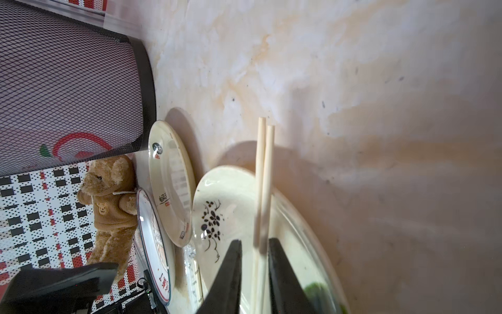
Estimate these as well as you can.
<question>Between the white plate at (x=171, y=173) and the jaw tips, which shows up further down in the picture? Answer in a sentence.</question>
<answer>In the picture, the jaw tips appear further down.</answer>
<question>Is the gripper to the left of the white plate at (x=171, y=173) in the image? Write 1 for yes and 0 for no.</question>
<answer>0</answer>
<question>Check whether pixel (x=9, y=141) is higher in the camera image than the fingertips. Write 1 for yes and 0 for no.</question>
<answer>1.</answer>
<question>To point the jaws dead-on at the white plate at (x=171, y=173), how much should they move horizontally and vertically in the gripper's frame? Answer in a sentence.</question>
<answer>Aligning the claw with the white plate at (x=171, y=173) in the gripper frame takes 121 millimetres left and 50 millimetres down.</answer>
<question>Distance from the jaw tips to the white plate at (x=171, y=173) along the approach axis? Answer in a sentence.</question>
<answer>Ignoring sideways offset, the white plate at (x=171, y=173) is ahead of the fingertips along the gripper's axis by 155 millimetres.</answer>
